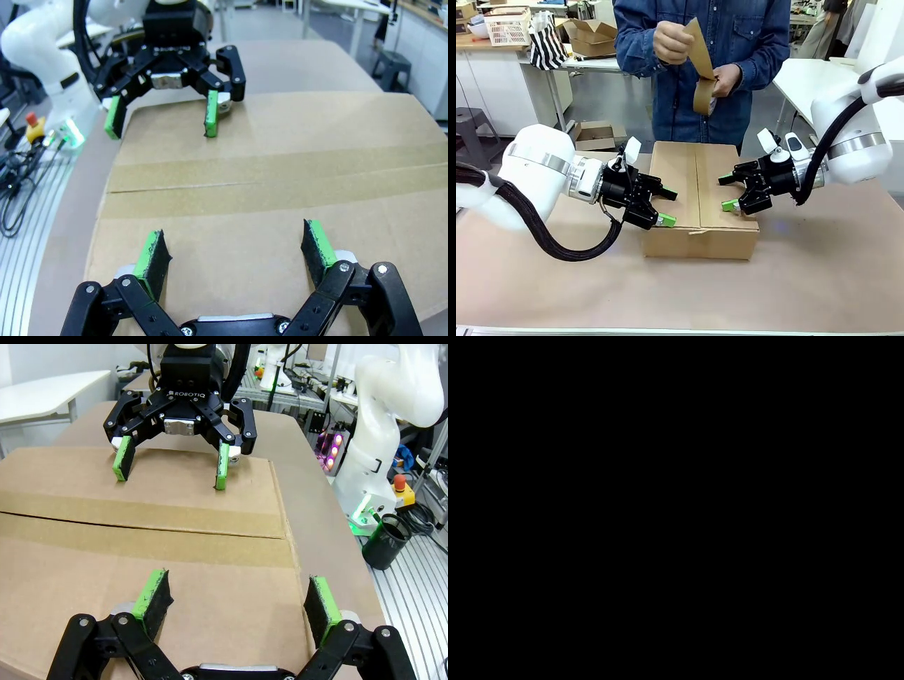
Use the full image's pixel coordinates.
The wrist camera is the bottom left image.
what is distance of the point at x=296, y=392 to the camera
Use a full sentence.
The photo places the point at x=296, y=392 at a depth of 141.4cm.
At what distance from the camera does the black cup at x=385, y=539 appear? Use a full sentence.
In this image, the depth of the black cup at x=385, y=539 is roughly 46.1cm.
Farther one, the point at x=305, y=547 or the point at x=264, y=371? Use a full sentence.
In terms of distance to the camera, between the point at x=305, y=547 and the point at x=264, y=371 the larger belongs to the point at x=264, y=371.
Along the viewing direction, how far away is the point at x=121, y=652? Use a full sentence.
From the lens, the point at x=121, y=652 is about 9.0cm away.
